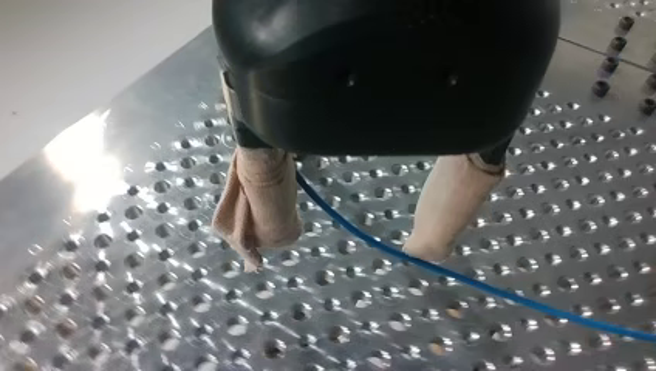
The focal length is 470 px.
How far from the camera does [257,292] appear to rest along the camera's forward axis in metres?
0.216

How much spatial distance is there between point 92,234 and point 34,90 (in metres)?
0.122

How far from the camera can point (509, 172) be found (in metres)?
0.267

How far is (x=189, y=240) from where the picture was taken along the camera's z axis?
230 mm

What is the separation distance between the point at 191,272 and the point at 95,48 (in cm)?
19.0

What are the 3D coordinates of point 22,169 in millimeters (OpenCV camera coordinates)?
(-165, -16, 250)

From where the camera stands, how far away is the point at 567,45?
34.1 centimetres

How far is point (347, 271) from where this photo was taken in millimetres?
226

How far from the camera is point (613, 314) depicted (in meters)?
0.218

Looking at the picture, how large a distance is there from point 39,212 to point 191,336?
10.5cm

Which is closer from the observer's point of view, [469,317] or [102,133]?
[469,317]

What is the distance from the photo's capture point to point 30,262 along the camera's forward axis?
21.8 cm

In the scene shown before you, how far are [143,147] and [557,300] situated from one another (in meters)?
0.229

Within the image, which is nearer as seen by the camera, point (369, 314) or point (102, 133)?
point (369, 314)

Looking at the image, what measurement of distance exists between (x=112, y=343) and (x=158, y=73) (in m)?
0.176

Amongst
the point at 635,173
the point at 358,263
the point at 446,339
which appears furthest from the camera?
the point at 635,173

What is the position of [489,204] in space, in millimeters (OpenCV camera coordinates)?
(84, 3, 252)

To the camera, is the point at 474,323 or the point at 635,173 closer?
the point at 474,323

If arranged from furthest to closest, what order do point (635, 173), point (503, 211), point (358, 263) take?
point (635, 173), point (503, 211), point (358, 263)

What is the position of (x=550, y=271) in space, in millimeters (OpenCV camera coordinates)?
(106, 35, 230)

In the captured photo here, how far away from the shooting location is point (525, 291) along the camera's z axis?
22.3 cm

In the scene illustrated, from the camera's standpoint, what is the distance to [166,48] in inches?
12.67

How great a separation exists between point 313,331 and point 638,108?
0.256 metres
